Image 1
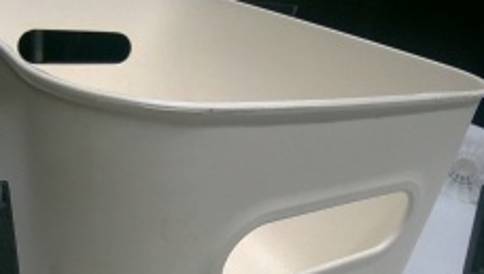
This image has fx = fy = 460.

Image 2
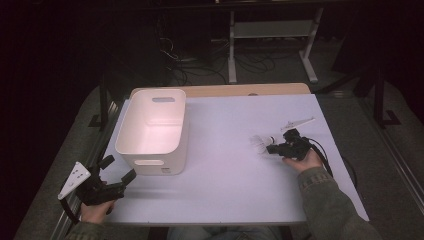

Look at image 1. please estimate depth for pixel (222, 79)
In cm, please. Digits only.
35.2
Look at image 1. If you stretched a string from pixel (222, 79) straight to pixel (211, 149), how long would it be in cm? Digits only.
24.3
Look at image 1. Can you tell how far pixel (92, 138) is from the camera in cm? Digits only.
10.3
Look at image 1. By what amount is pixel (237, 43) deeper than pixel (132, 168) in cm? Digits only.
22.9
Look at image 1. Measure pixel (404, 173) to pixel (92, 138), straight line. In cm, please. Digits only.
11.7
